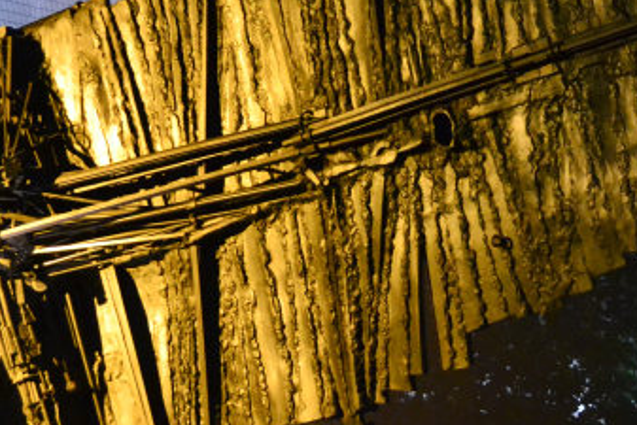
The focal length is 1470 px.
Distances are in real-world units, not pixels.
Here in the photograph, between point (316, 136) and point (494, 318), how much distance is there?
148 centimetres

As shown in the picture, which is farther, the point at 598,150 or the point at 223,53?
the point at 223,53

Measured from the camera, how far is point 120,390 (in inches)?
361

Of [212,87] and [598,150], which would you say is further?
[212,87]

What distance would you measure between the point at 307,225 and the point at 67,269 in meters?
1.81

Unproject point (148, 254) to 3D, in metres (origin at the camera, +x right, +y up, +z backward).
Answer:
(-1.02, -0.25, -8.86)

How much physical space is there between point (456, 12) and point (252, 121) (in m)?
1.54

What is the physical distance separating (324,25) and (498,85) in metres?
1.27

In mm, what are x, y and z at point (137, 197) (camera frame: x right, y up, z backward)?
(-1066, 90, -8655)

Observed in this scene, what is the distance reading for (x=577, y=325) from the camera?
29.8 metres

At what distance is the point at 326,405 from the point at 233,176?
56.2 inches

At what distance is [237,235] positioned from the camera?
28.1 feet

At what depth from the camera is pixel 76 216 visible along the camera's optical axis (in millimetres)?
8850

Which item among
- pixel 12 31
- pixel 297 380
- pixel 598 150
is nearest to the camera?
pixel 598 150

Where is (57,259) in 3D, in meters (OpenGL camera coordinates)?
(-1.62, -0.29, -9.16)

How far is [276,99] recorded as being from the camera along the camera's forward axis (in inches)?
329

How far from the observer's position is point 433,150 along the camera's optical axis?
7.55m

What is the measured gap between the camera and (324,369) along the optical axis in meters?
8.12

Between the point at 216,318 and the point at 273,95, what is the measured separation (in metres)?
1.38

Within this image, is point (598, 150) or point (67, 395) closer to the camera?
point (598, 150)

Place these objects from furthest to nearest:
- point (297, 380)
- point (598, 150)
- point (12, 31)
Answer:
point (12, 31) → point (297, 380) → point (598, 150)

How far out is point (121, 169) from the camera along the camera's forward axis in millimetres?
8885

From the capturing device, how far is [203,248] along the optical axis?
8.63 meters
